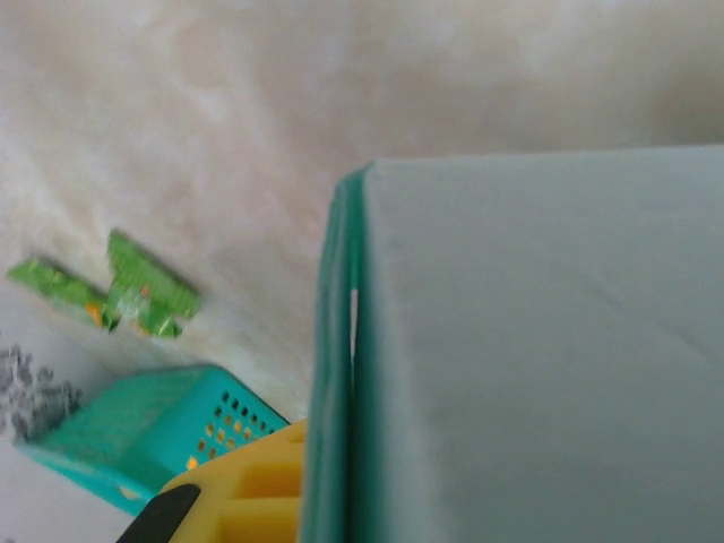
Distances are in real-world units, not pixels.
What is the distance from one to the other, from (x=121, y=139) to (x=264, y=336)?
141 millimetres

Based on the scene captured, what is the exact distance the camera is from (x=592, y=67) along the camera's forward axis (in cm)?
11.0

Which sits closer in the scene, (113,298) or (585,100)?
(585,100)

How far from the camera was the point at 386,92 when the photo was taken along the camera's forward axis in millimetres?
136

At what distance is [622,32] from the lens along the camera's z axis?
4.03 inches

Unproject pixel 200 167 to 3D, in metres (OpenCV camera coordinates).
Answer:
(-0.067, -0.047, 0.193)

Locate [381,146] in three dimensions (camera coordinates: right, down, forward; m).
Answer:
(0.009, -0.044, 0.150)

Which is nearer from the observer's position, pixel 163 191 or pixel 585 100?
pixel 585 100

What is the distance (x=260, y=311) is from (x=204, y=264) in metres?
0.043

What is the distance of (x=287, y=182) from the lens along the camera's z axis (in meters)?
0.179

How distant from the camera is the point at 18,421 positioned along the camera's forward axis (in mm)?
424

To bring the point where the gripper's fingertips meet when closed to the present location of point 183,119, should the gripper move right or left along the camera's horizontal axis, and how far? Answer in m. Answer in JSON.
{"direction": "left", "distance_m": 0.069}

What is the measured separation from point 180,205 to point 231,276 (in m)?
0.049

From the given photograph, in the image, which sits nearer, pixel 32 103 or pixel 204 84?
pixel 204 84

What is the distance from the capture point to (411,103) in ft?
0.444

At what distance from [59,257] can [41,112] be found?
14.6 centimetres

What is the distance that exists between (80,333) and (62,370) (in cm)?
5.8

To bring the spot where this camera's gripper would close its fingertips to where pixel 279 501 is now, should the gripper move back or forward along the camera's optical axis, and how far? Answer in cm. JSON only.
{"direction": "back", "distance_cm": 3.4}

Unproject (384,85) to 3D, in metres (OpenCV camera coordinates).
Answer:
(0.009, -0.058, 0.134)

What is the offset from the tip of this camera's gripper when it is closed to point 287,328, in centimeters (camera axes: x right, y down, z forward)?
(-4.0, -0.2, 17.2)

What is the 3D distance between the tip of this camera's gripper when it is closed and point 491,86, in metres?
0.099

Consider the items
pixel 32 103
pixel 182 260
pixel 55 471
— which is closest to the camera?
pixel 32 103

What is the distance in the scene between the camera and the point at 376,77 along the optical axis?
0.438 ft

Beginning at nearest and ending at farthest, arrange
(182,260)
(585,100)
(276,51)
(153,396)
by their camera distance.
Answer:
(585,100) < (276,51) < (182,260) < (153,396)

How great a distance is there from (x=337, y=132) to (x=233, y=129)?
4.4 cm

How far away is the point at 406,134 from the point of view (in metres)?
0.143

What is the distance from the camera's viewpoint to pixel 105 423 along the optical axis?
0.349 meters
